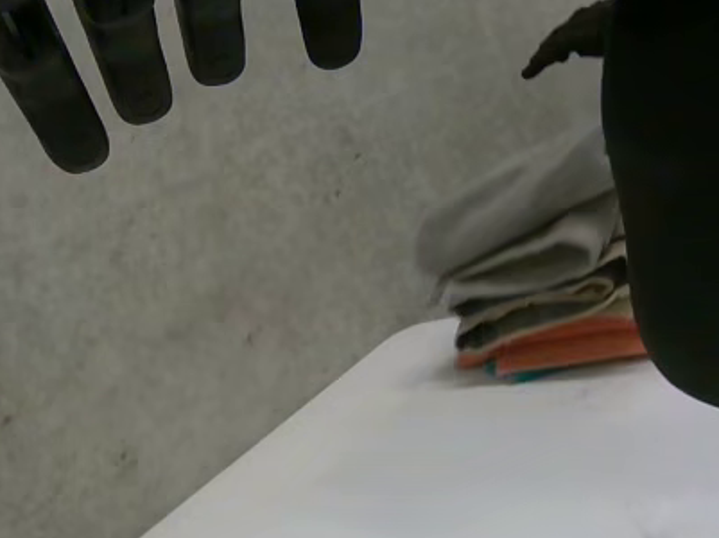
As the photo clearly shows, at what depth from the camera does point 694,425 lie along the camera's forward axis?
0.456 metres

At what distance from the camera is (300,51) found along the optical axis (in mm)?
965

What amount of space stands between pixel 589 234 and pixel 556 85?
1.010m

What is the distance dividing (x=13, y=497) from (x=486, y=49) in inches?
41.44

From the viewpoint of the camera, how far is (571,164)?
1.710 ft

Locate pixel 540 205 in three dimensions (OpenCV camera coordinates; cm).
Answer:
(13.5, -4.7, 53.4)

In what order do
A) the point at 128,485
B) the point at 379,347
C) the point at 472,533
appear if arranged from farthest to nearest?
the point at 379,347 → the point at 128,485 → the point at 472,533

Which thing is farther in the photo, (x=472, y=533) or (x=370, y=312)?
(x=370, y=312)

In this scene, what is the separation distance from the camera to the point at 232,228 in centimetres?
83.3

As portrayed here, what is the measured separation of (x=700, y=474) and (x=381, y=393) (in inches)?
15.80

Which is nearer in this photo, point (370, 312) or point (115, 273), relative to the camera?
point (115, 273)

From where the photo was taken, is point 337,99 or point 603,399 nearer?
point 603,399

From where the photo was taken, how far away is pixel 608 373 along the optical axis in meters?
0.579

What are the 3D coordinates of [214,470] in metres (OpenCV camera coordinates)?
(-0.159, 0.221, 0.756)

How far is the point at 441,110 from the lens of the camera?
1162mm

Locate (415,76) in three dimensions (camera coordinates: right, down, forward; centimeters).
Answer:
(8.7, -30.4, 112.9)

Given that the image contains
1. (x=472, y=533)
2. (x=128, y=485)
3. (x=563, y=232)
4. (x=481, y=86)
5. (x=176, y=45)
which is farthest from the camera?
(x=481, y=86)

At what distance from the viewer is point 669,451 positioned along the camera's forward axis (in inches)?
17.39

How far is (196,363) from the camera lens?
76.7cm

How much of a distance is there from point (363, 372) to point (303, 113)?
0.353 m

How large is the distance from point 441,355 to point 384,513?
0.312m

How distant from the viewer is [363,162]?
1.011m

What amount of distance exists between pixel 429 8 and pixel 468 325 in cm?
73.4
